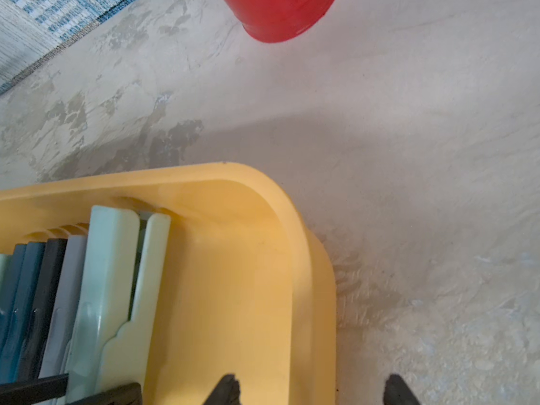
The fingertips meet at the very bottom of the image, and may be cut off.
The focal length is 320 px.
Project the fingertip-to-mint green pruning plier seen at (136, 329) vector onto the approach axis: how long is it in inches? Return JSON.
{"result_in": 3.3}

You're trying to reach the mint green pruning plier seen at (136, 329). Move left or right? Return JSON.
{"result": "left"}

